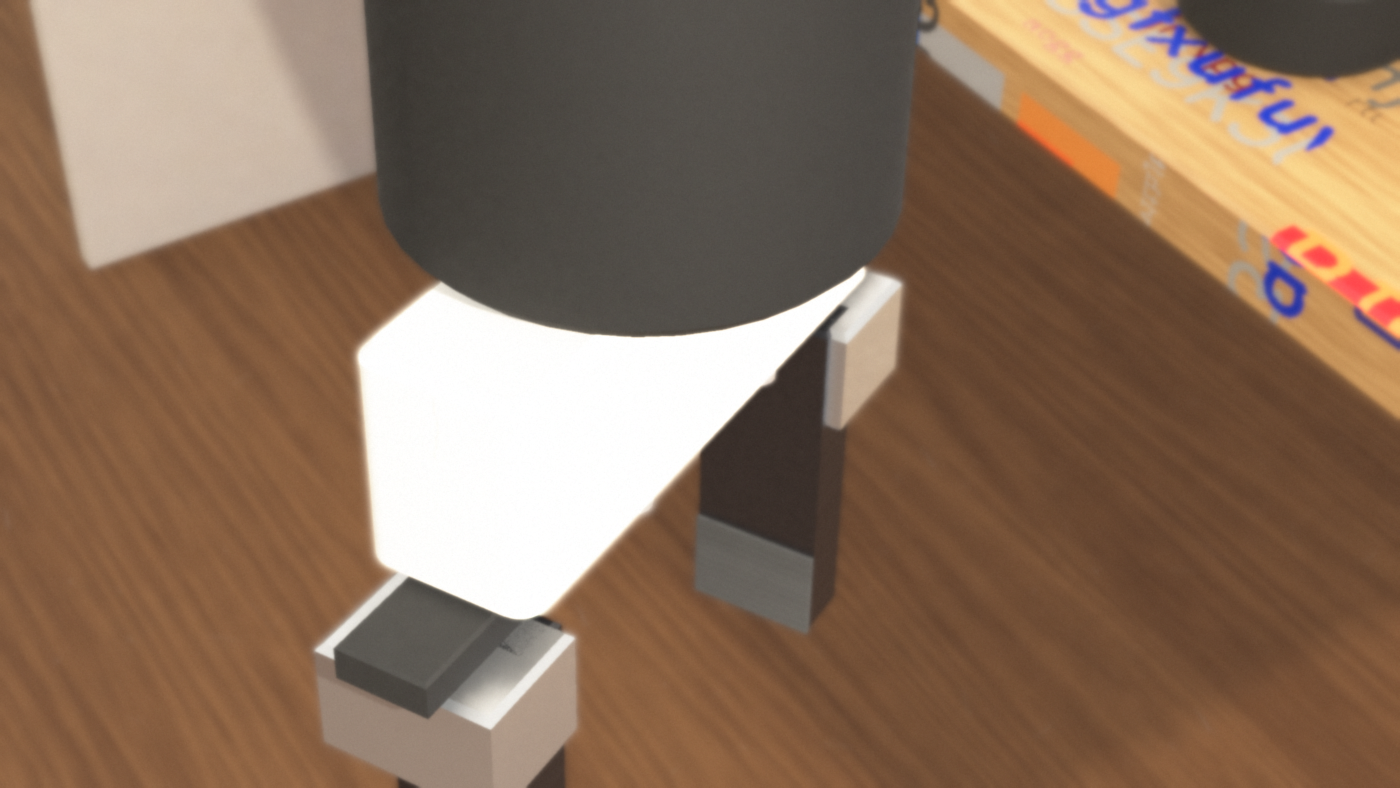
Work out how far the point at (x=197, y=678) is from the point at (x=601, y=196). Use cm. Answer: About 144 cm
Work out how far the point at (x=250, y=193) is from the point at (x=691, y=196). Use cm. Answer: About 183 cm
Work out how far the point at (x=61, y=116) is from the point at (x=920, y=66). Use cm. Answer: About 84 cm
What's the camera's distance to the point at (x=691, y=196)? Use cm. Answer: About 26 cm
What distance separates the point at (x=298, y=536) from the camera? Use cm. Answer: About 175 cm
